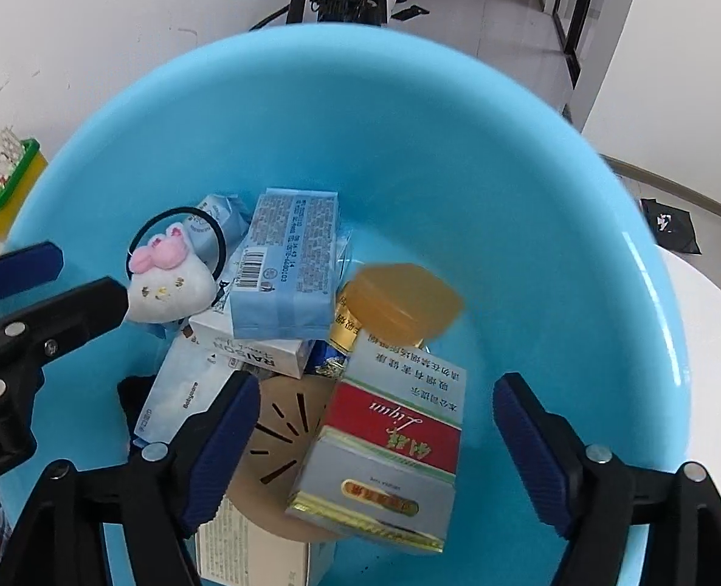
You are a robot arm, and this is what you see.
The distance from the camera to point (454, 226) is 0.152 m.
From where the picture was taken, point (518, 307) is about 0.137 m away.
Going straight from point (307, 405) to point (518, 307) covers 0.099 m.
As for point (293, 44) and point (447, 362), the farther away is point (447, 362).
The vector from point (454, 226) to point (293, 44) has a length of 0.102 m.
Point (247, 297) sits 0.142 m from the camera.
